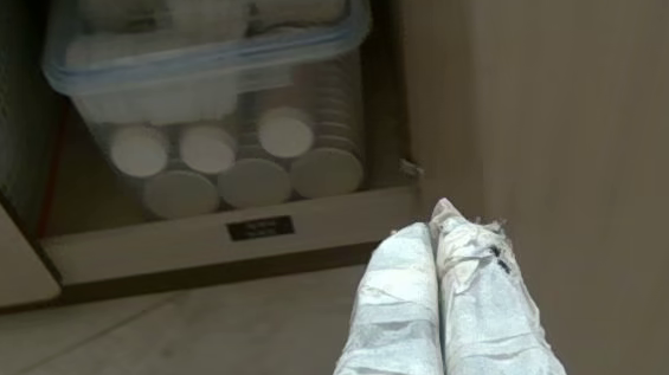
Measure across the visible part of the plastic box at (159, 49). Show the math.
Physical size ~ 29.7 cm
Endpoints: (43, 68), (368, 16)
Size in pixels = sqrt((368 - 43)**2 + (68 - 16)**2) = 329 px
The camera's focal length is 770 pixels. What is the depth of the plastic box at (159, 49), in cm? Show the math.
Distance = focal length * physical size / size in pixels = 770 * 29.7 / 329 = 69.5 cm
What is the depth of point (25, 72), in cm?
88.2
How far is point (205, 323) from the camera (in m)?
0.881
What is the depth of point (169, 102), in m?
0.713
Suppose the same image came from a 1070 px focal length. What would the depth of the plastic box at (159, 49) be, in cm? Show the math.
Distance = focal length * physical size / size in pixels = 1070 * 29.7 / 329 = 96.6 cm
